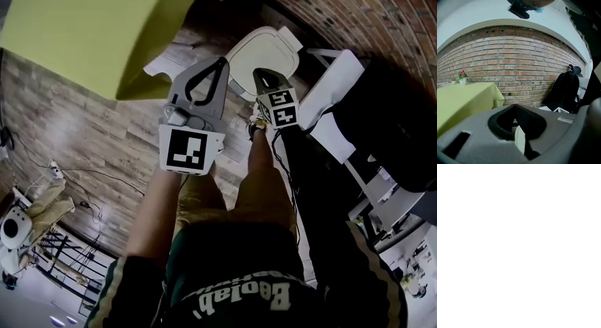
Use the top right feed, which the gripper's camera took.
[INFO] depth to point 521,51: 48.1 centimetres
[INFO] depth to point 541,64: 55.6 centimetres
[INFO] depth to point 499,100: 47.2 centimetres
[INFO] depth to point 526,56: 50.2 centimetres
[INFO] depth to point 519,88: 54.7 centimetres
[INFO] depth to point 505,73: 48.6 centimetres
